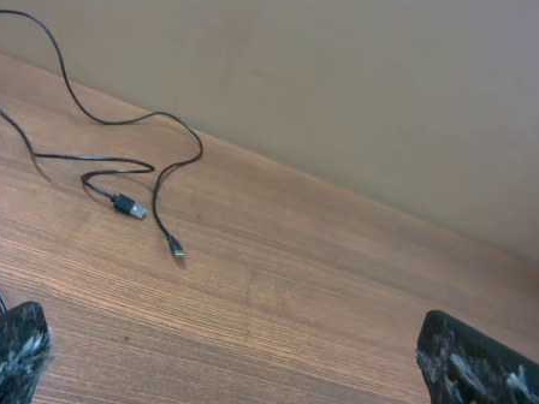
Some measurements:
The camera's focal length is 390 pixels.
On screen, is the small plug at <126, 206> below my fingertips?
No.
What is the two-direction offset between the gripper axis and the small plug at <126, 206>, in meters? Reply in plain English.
The in-plane displacement from the gripper axis to the small plug at <126, 206> amounts to 0.110 metres left and 0.112 metres down.
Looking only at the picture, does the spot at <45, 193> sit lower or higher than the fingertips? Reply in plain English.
In the picture, the spot at <45, 193> appears higher than the fingertips.
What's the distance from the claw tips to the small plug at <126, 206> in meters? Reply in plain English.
The fingertips are 0.310 metres from the small plug at <126, 206>.
